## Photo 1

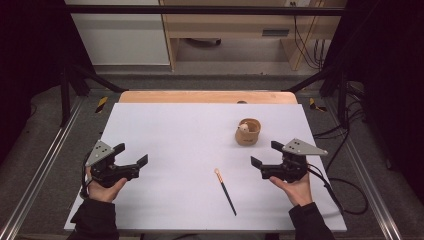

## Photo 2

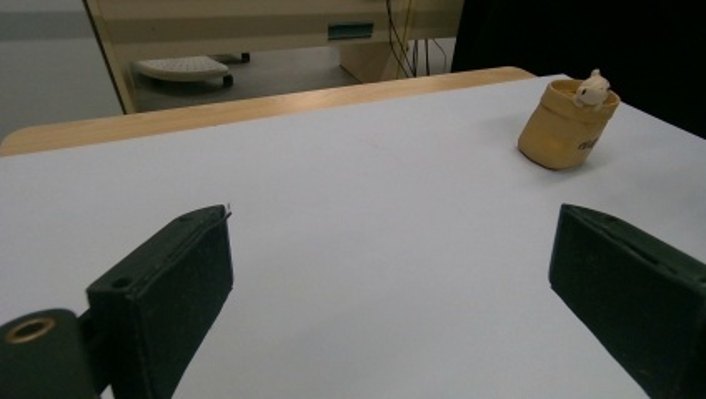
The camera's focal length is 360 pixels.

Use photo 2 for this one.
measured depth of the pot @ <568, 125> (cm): 36.8
